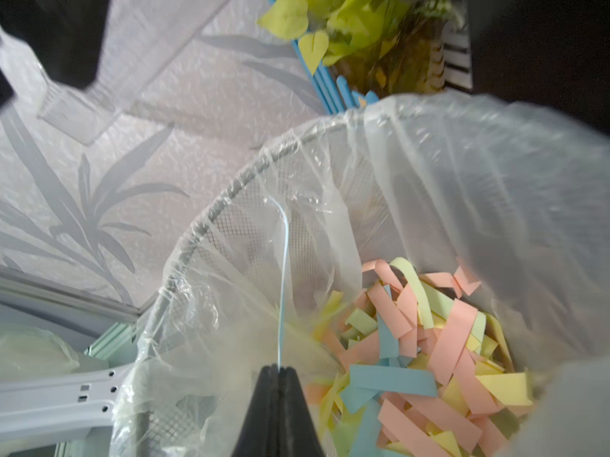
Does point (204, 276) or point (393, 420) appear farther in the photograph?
point (393, 420)

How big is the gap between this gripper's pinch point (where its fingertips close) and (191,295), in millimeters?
108

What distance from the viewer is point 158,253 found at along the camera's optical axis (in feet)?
1.835

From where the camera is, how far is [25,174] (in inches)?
14.59

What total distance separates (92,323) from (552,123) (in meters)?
0.822

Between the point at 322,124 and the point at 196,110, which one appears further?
the point at 196,110

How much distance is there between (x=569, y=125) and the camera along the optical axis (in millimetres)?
99

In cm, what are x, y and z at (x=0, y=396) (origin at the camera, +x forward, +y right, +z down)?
(22.8, -31.3, 16.2)

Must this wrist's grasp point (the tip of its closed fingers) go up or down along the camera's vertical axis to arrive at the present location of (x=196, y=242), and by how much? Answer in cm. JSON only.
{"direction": "up", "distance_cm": 4.1}

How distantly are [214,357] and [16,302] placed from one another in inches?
23.05

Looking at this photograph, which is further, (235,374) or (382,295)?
(382,295)

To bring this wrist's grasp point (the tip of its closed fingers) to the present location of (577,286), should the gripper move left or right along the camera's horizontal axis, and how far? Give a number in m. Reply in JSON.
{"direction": "right", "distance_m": 0.123}

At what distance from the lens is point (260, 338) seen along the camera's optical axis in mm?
216

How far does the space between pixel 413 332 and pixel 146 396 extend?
0.236 metres

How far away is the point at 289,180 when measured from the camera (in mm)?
196

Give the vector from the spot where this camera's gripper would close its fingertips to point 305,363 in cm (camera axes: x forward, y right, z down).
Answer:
(16.1, 0.9, 7.4)

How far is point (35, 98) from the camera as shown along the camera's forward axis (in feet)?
1.073

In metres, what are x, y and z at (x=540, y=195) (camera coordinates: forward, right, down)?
(0.114, 0.093, -0.012)

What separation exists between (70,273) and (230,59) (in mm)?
522

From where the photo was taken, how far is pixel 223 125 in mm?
460

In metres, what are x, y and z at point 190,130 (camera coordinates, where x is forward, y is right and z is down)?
(0.440, -0.207, -0.165)

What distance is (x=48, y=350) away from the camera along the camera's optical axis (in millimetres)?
470

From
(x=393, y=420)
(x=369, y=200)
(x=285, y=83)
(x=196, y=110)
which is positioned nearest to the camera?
(x=369, y=200)

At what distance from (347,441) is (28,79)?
0.569 metres

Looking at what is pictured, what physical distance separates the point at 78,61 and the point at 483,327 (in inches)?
13.04

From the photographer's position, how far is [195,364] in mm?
165

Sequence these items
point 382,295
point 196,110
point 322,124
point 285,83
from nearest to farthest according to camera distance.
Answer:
point 322,124 → point 382,295 → point 196,110 → point 285,83
